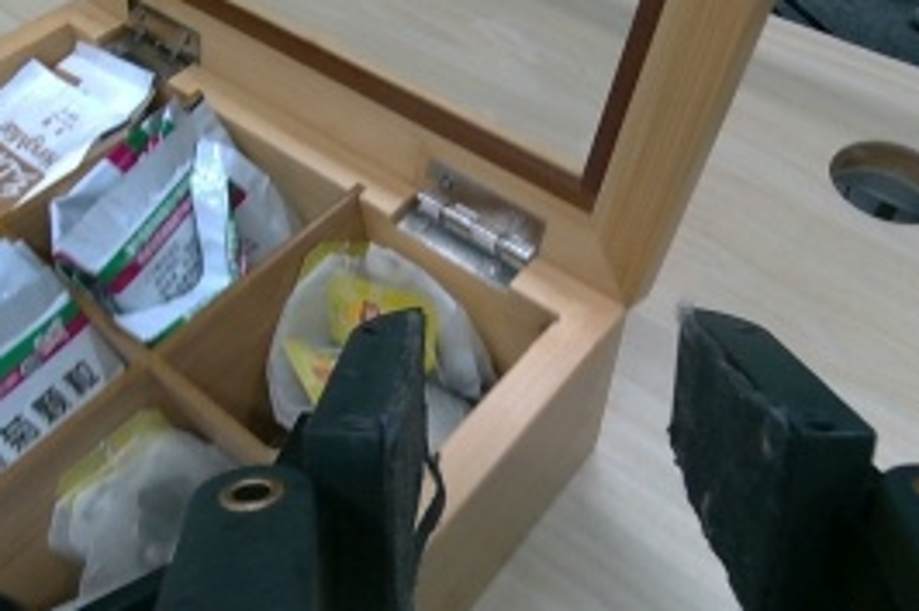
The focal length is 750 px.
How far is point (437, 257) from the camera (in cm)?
19.5
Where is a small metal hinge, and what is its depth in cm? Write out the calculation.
Pixel: (464, 219)
Endpoints: (452, 259), (492, 194)
Span in the image = √((492 − 452)² + (259 − 194)²) = 76 px
Real span ≈ 2.0 cm
Depth = focal length × real span / span in the image = 750 × 2.0 / 76 = 19.7 cm
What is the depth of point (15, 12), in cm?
39.4
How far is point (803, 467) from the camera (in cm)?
7.2
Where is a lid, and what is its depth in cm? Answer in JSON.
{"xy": [554, 60], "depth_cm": 36.3}
